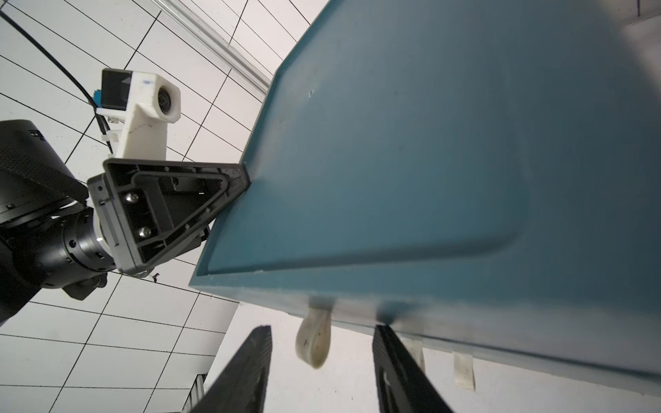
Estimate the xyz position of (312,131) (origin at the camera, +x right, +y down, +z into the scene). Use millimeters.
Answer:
(-6, -35, 117)

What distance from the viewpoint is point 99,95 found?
0.179 m

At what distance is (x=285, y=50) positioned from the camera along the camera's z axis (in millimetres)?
590

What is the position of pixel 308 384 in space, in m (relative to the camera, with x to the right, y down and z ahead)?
(-0.021, 0.238, 0.331)

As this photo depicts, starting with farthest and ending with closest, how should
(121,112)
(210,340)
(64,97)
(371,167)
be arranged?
(210,340)
(64,97)
(121,112)
(371,167)

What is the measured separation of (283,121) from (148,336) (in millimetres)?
652

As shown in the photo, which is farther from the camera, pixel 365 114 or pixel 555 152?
pixel 365 114

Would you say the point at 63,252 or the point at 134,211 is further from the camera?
the point at 63,252

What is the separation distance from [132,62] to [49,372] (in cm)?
63.0

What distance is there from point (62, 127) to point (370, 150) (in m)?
0.663

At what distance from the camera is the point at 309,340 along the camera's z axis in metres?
0.090

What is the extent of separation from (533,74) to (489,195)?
0.075 ft

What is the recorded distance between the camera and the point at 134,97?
0.574 feet

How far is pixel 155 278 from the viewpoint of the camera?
1.810 feet

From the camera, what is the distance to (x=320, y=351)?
0.091 m

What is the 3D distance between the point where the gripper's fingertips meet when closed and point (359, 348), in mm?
235

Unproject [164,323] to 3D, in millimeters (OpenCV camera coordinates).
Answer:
(-392, 269, 569)

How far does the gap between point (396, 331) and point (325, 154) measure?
7.2 cm

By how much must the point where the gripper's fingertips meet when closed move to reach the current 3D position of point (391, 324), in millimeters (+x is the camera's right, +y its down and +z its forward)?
(23, -13, -16)

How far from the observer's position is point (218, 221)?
6.66 inches

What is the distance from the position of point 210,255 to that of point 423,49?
6.16 inches

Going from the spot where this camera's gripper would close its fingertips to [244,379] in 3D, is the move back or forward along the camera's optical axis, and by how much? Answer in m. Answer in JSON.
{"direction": "back", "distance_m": 0.029}

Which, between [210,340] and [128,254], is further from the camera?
[210,340]

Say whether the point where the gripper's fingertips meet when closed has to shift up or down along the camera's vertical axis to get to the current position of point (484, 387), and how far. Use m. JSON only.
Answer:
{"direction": "down", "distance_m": 0.090}

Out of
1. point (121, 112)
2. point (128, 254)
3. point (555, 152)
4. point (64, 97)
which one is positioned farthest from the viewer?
point (64, 97)

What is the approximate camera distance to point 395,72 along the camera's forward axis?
0.081 meters

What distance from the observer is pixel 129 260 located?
0.146m
